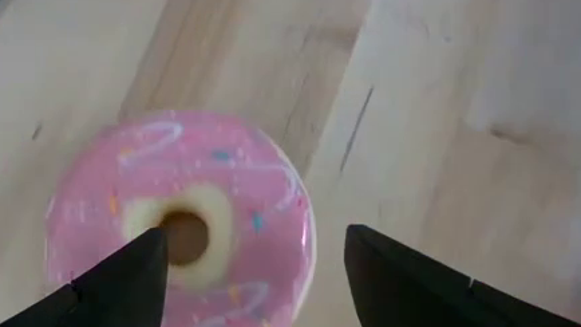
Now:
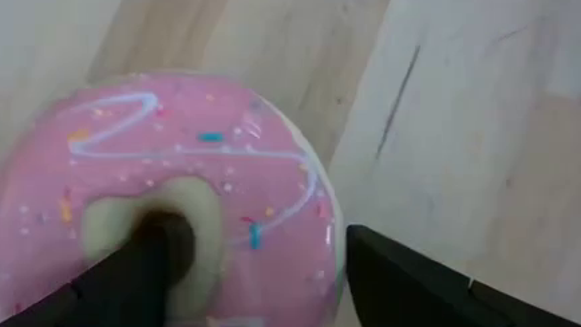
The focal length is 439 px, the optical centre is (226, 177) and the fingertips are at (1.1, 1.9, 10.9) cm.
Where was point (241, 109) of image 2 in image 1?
[242, 135]
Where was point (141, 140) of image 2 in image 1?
[170, 156]
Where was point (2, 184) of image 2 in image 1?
[67, 184]
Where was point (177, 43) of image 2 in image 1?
[191, 84]
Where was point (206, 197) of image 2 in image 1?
[218, 197]
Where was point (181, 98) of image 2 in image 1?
[200, 127]
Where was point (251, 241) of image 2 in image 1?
[254, 229]
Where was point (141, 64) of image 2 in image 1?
[163, 98]
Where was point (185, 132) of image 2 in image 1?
[203, 151]
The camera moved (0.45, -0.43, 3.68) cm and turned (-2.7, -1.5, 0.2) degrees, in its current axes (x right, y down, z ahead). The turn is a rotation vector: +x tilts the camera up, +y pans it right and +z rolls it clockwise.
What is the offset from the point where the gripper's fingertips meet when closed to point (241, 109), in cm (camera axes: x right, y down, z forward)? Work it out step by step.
Same point in image 1: (242, 135)
Lens distortion: small
With the camera's turn undone = (242, 135) rotated by (2.7, 1.5, -0.2) degrees = (253, 114)
Disparity in x = 253 - 241 = 12 px
Pixels from centre = 253 - 226 = 27 px
Depth = (focal length · move right - pixels from centre · move ahead) / disparity = (439 · 0.45 - 27 · 3.68) / 12 = (197.55 - 99.36) / 12 = 98.19 / 12 = 8.2 cm
Right of the camera = (x - centre x) · depth / focal length = (241 - 226) · 8.2 / 439 = 0.3 cm
Down from the camera = (y - centre y) · depth / focal length = (109 - 177) · 8.2 / 439 = -1.3 cm
Offset = (right, down, depth) - fingertips = (0.3, -1.3, 8.2) - (1.1, 1.9, 10.9) = (-0.8, -3.2, -2.7) cm
If I closed now, would that point be between the fingertips? no
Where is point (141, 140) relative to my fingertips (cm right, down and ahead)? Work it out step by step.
Same point in image 1: (170, 156)
Lens distortion: small
With the camera's turn undone = (170, 156) rotated by (2.7, 1.5, -0.2) degrees = (181, 135)
Disparity in x = 181 - 141 = 40 px
Pixels from centre = 181 - 226 = -45 px
Depth = (focal length · move right - pixels from centre · move ahead) / disparity = (439 · 0.45 - (-45) · 3.68) / 40 = (197.55 - (-165.6)) / 40 = 363.15 / 40 = 9.1 cm
Right of the camera = (x - centre x) · depth / focal length = (141 - 226) · 9.1 / 439 = -1.8 cm
Down from the camera = (y - centre y) · depth / focal length = (140 - 177) · 9.1 / 439 = -0.8 cm
Offset = (right, down, depth) - fingertips = (-1.8, -0.8, 9.1) - (1.1, 1.9, 10.9) = (-2.9, -2.7, -1.8) cm
If I closed now, would that point be between the fingertips? no
